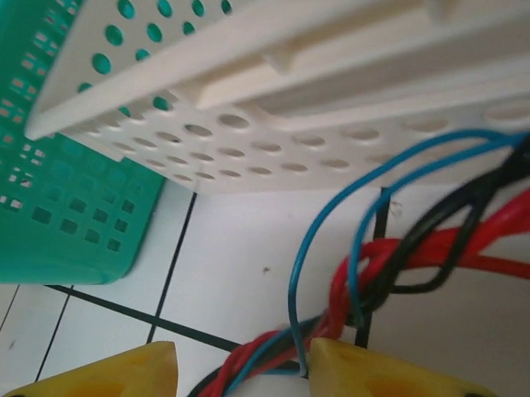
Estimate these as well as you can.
### If you pull the white basket at (x=434, y=57) toward the centre of the photo, on which side of it are you, left or right?
A. left
B. right
A. left

### Once the photo is flipped top to bottom, which side of the frame holds the white basket at (x=434, y=57), left or right?
A. right
B. left
A. right

